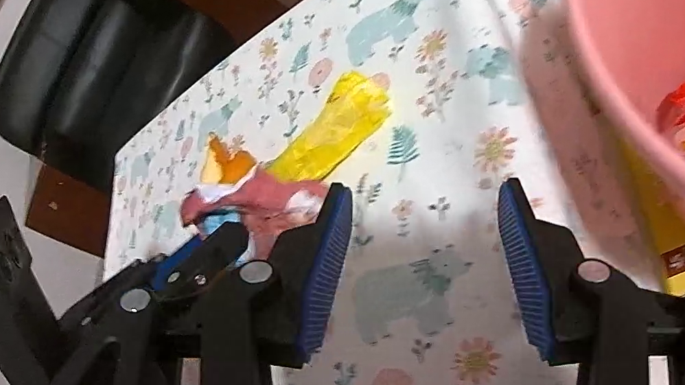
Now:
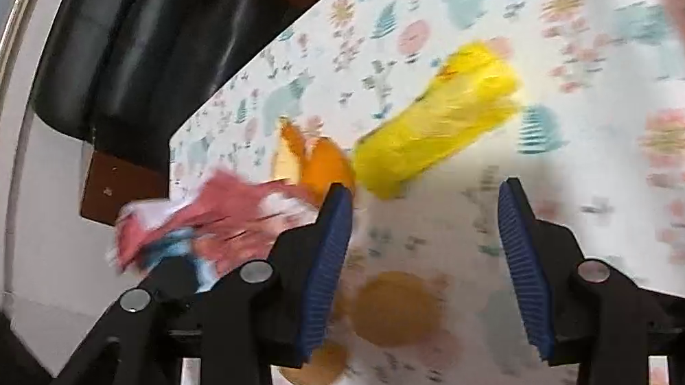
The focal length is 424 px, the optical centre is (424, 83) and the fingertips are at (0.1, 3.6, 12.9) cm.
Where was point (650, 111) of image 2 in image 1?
[482, 129]
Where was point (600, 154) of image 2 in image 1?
[445, 163]
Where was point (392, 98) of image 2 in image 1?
[298, 120]
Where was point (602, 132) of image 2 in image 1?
[447, 146]
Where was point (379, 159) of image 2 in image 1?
[287, 170]
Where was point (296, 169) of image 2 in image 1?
[219, 177]
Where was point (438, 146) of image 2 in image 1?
[327, 155]
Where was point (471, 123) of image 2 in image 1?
[350, 139]
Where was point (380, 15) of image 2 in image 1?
[298, 53]
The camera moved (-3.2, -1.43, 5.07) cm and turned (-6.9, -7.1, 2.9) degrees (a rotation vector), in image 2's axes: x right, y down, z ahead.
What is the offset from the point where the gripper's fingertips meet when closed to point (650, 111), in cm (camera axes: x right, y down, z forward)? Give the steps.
Same point in image 1: (482, 129)
Lens distortion: too large to triangulate
Estimated depth ≈ 14.0 cm
Right of the camera ≈ 8.3 cm
Down from the camera ≈ 1.0 cm
From the fingertips = (right, down, depth) − fingertips = (8.3, 1.0, 14.0) − (0.1, 3.6, 12.9) = (8.2, -2.6, 1.1) cm
Between the fingers? no
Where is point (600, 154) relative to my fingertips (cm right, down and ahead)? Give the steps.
Same point in image 1: (445, 163)
Lens distortion: too large to triangulate
Estimated depth ≈ 15.3 cm
Right of the camera ≈ 6.9 cm
Down from the camera ≈ 2.7 cm
From the fingertips = (right, down, depth) − fingertips = (6.9, 2.7, 15.3) − (0.1, 3.6, 12.9) = (6.8, -0.9, 2.4) cm
Between the fingers? no
